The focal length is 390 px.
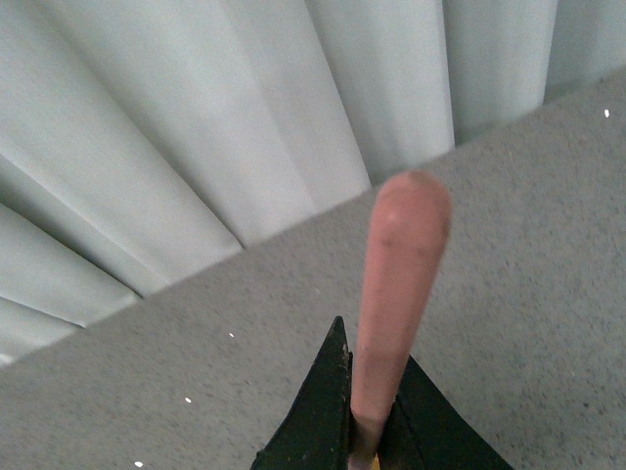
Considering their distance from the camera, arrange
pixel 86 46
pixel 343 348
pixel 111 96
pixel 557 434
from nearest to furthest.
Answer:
pixel 343 348 → pixel 557 434 → pixel 86 46 → pixel 111 96

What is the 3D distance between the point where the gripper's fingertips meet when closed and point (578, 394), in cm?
26.1

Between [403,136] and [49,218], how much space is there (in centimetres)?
36.9

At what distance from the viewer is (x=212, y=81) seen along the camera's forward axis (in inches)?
12.24

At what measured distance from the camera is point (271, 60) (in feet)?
0.998

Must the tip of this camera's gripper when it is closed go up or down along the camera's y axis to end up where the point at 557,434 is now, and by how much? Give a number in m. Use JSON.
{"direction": "down", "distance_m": 0.110}

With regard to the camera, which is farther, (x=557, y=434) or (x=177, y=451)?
(x=177, y=451)

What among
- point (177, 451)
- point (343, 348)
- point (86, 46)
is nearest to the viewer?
point (343, 348)

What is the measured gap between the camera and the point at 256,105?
331 mm

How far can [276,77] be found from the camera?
12.43 inches

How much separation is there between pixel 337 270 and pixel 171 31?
9.81 inches

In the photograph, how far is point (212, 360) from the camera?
382 mm

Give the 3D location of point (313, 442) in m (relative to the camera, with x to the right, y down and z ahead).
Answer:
(0.000, 0.032, 0.060)

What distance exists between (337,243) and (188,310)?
180 millimetres

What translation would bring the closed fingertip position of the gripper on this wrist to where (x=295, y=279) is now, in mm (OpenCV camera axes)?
(-26, 19, 303)

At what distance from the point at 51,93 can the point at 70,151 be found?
0.144ft

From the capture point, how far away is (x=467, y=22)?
379 millimetres

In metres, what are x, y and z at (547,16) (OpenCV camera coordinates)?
(0.217, -0.208, 0.358)

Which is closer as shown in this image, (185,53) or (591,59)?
(185,53)

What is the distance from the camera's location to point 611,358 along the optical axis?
276 millimetres

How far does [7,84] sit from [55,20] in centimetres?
5.6

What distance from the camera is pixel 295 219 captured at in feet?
1.485

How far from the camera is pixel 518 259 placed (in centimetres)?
33.9

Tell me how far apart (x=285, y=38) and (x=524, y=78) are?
0.902 feet

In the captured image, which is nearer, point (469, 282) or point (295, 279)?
point (469, 282)

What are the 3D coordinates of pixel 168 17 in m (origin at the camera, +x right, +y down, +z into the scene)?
(-0.102, -0.156, 0.271)

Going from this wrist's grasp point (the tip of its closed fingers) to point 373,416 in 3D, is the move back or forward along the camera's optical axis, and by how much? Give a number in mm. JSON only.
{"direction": "back", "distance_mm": 29}
